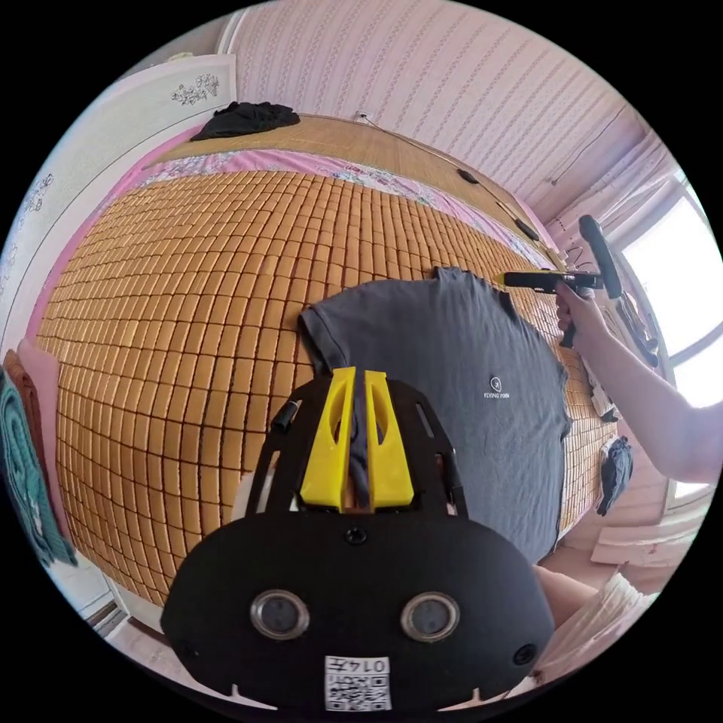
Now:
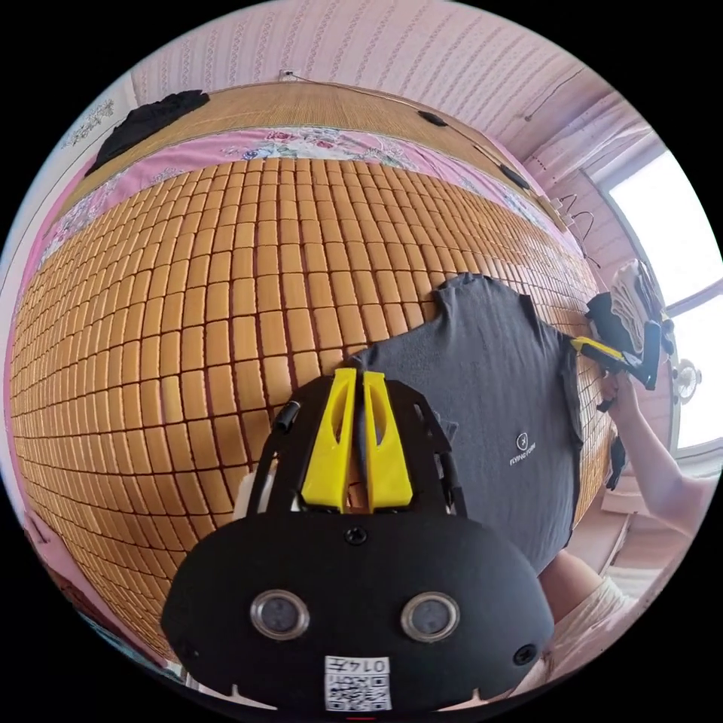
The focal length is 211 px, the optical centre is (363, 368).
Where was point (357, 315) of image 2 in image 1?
[384, 265]
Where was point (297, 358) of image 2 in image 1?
[348, 271]
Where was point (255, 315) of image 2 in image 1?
[330, 249]
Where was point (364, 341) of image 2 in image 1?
[385, 277]
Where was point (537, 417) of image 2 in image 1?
[511, 376]
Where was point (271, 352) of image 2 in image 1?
[335, 265]
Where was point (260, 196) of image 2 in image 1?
[339, 201]
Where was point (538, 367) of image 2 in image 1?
[513, 343]
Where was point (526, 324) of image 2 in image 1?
[503, 311]
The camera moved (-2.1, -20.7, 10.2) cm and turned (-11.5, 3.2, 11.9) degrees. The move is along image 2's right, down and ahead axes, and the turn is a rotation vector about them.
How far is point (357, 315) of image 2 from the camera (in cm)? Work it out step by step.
Same point in image 1: (384, 265)
Lens distortion: too large to triangulate
Depth by eye ≈ 22.0 cm
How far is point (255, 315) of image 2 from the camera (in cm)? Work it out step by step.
Same point in image 1: (330, 249)
Lens distortion: too large to triangulate
Depth by eye ≈ 18.7 cm
